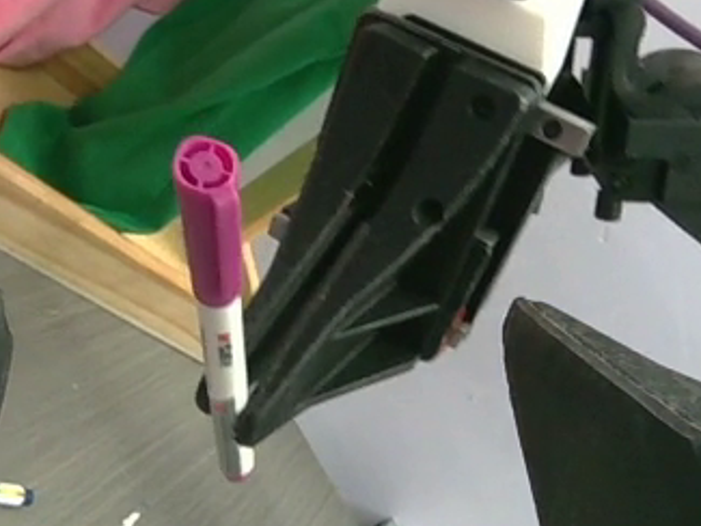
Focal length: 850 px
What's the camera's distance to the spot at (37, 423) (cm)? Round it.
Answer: 47 centimeters.
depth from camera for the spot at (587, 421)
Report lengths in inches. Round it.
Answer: 5 inches.
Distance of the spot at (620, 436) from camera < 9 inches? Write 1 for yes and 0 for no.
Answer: 1
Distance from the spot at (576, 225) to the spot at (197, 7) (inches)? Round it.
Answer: 15 inches.
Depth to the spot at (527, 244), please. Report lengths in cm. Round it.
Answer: 76 centimeters.
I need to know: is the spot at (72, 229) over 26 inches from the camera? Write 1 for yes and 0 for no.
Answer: 0
